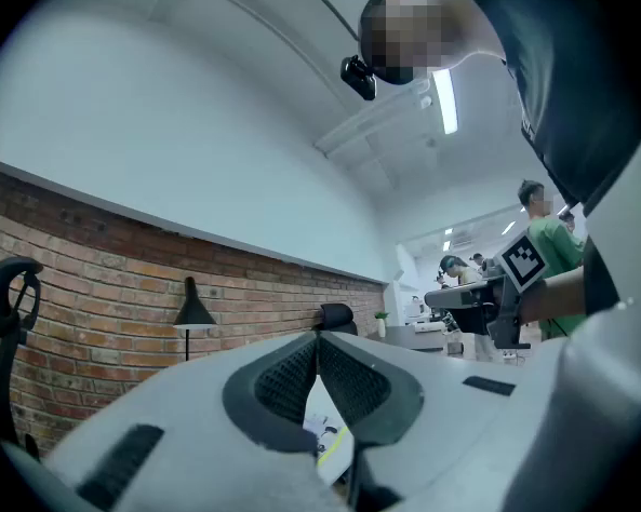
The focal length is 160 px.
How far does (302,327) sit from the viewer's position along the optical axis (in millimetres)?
1053

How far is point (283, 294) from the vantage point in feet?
3.306

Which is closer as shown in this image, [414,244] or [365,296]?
[365,296]

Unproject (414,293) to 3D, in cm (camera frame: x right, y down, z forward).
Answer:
(297.2, 118.4, 472.0)

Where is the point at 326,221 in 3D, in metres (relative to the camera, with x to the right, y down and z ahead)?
(0.058, -0.300, 1.413)

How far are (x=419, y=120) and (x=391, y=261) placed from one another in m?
2.226

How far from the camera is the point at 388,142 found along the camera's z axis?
1977 mm

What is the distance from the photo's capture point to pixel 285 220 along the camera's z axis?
3.251 feet

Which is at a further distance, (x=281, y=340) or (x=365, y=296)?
(x=365, y=296)

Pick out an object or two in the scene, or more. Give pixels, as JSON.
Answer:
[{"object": "book", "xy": [326, 434]}]

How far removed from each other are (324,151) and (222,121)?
1.321 meters

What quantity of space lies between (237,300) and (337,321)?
0.743m

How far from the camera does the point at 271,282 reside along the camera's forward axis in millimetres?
960

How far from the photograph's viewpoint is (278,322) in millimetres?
918

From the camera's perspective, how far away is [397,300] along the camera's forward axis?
2570mm

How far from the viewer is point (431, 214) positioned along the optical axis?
250.9 cm

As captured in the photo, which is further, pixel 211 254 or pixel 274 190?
pixel 274 190

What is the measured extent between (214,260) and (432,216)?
3.127 metres
